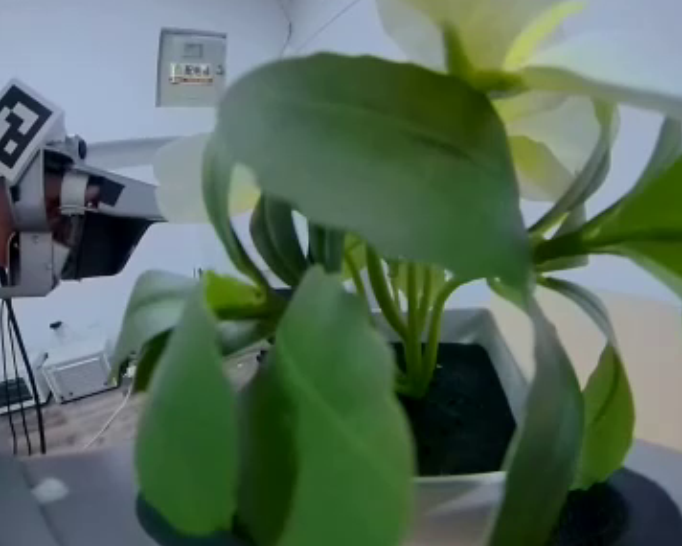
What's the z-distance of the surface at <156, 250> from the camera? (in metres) ~1.769 metres
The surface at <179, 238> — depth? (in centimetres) ~183.4 centimetres
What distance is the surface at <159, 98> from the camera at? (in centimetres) ~155.0 centimetres
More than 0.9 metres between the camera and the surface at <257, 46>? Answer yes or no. yes
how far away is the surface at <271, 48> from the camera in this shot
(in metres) ~1.767 metres
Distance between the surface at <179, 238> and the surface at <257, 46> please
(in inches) ~54.7 inches
